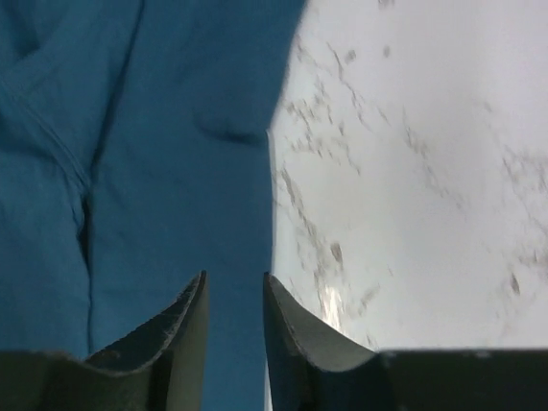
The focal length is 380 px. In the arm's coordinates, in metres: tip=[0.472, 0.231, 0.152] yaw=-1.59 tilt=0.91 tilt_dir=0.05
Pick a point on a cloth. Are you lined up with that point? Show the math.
Cloth: pixel (113, 119)
Where the gripper would land if lowered vertically: (252, 266)
Gap right in the picture: about -0.100 m
Gap up in the picture: about 0.109 m
Picture right, in the arm's axes = (cos(yaw), sin(yaw)) = (cos(-1.59), sin(-1.59)) = (-0.019, -1.000)
Picture up, in the arm's axes = (-sin(yaw), cos(yaw)) = (1.000, -0.019)
Move = gap right * picture right + gap up * picture up = -0.100 * (-0.019, -1.000) + 0.109 * (1.000, -0.019) = (0.111, 0.098) m
Target = tip + move = (0.472, 0.231) + (0.111, 0.098) = (0.583, 0.329) m
Length of the move = sqrt(0.111^2 + 0.098^2) = 0.148 m
Lined up (within 0.02 m)? 0.148 >= 0.02, so no
